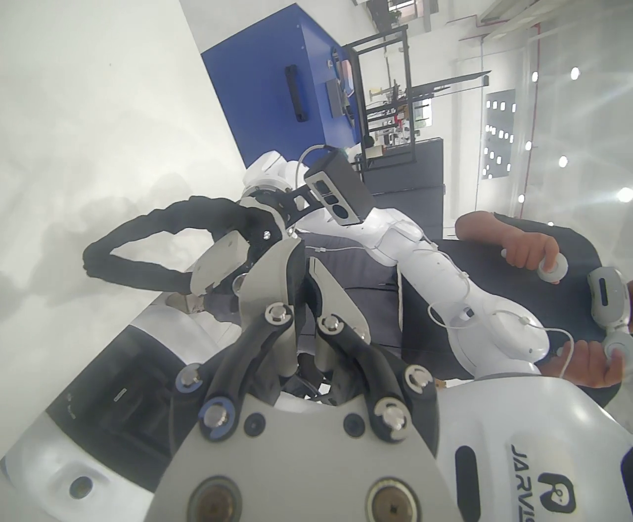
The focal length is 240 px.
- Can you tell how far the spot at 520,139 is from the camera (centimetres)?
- Roughly 529.6 cm from the viewpoint.
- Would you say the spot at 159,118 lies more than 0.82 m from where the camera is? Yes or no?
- no
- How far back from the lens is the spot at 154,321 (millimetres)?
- 728 mm, roughly.
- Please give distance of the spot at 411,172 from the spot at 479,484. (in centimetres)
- They're about 474.1 cm apart.
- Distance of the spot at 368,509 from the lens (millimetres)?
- Somewhere near 45 mm.
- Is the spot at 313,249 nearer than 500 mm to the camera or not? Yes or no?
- no
